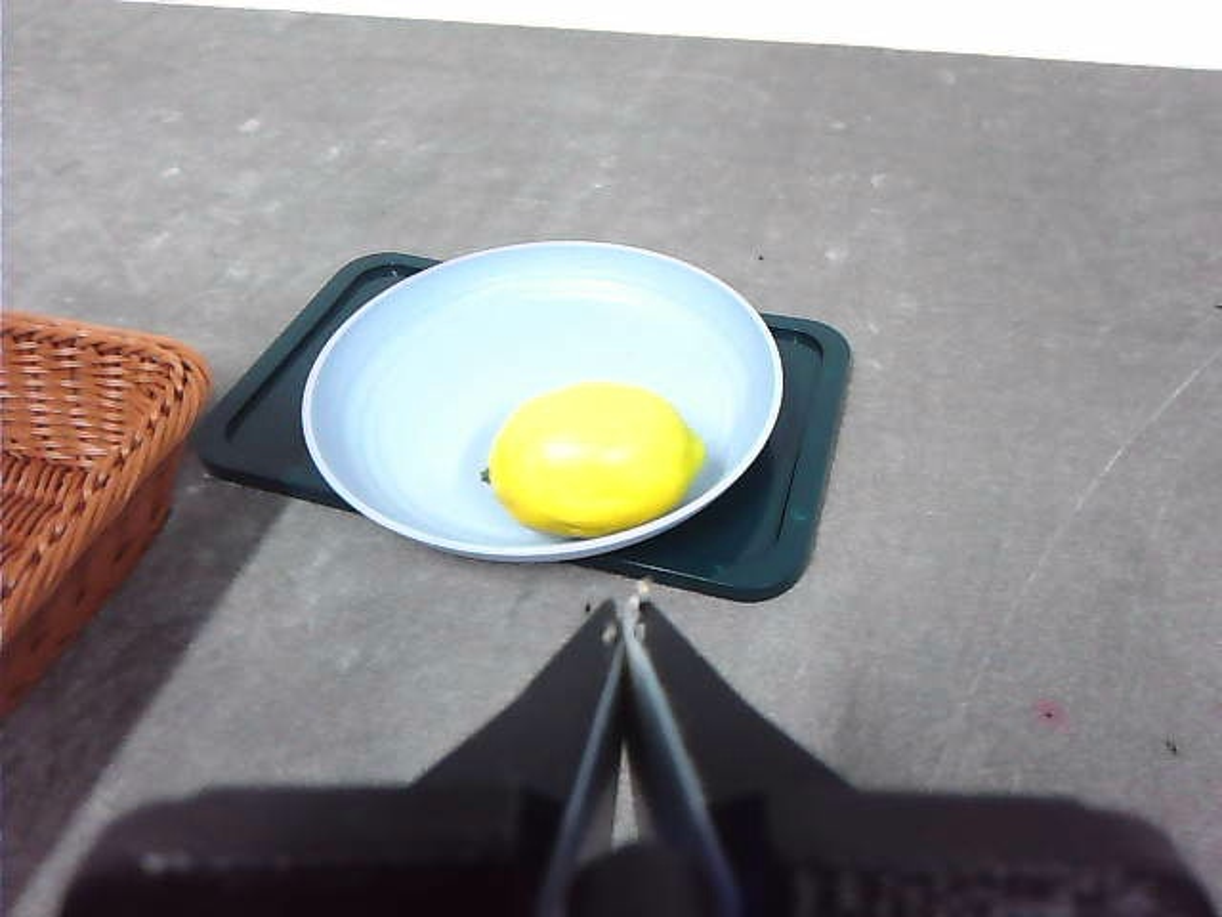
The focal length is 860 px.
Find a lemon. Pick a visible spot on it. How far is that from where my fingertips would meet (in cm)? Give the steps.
Where the fingertips would meet: at (633, 662), depth ≈ 12.3 cm
Lemon: at (592, 459), depth ≈ 29.2 cm
Forward = object depth - fingertip depth = 29.2 - 12.3 = 16.9 cm
Right of the fingertips ≈ -1.2 cm
Down from the fingertips ≈ -2.8 cm
Total distance = √(forward² + right² + down²) = √(16.9² + (-1.2)² + (-2.8)²) = 17.2 cm
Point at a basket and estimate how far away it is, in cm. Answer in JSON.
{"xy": [100, 402], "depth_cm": 35.4}
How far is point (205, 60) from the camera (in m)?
0.670
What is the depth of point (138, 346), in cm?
33.8
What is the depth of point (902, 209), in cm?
48.9
